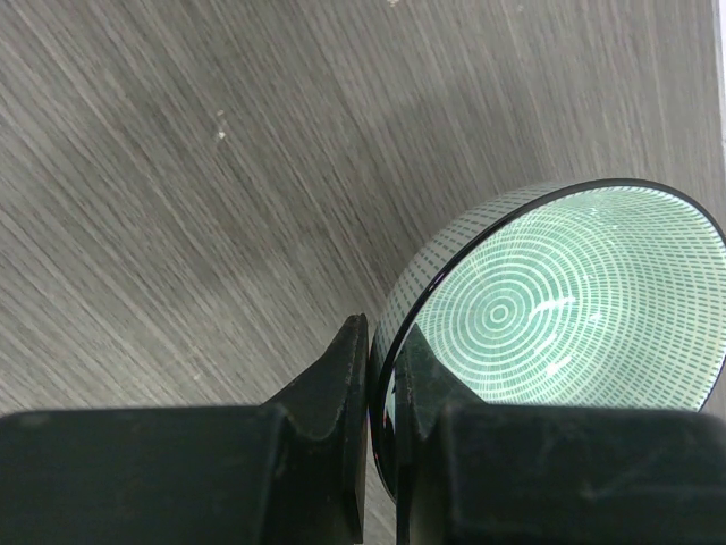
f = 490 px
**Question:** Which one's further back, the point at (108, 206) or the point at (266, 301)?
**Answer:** The point at (266, 301)

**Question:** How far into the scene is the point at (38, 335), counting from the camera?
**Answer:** 15.1cm

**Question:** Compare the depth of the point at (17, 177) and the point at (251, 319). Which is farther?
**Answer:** The point at (251, 319)

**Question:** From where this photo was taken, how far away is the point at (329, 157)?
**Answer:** 17.0cm

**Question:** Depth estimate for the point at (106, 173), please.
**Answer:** 14.5cm

